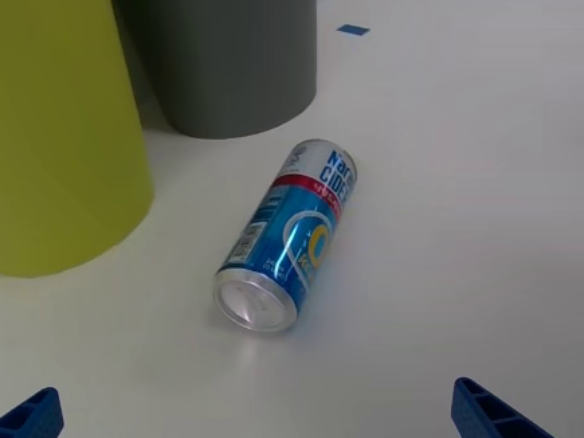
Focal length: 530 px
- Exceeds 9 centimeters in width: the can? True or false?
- False.
